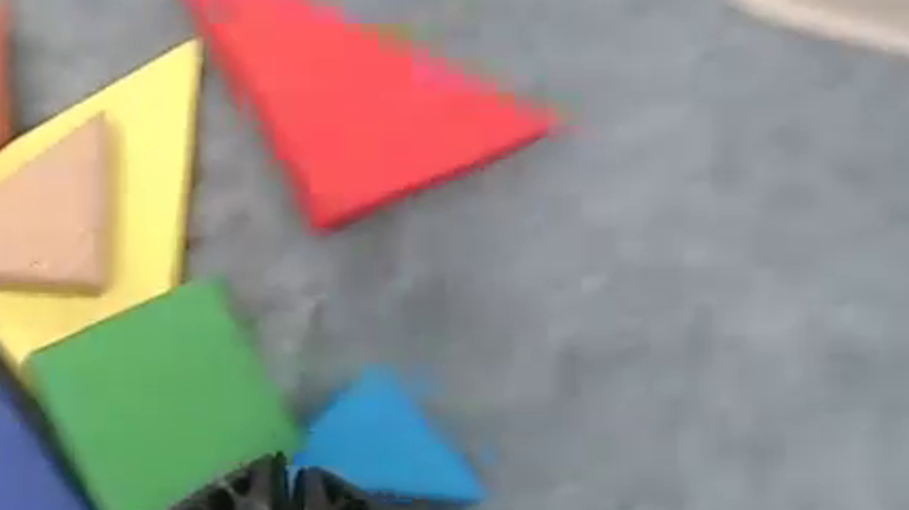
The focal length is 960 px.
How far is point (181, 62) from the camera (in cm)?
19.5
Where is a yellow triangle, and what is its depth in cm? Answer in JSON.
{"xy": [141, 158], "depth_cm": 18.5}
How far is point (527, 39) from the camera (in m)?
0.243
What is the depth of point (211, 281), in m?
0.177
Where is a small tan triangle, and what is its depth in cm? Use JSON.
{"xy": [24, 224], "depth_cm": 16.7}
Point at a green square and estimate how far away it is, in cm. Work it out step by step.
Position in the image: (158, 396)
Endpoints: (63, 451), (259, 357)
Apparent size = √((259 − 63)² + (451 − 357)²) = 217 px
Actual size ≈ 3.8 cm
Depth = focal length × actual size ÷ apparent size = 960 × 3.8 ÷ 217 = 16.8 cm
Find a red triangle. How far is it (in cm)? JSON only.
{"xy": [345, 86], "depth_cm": 21.1}
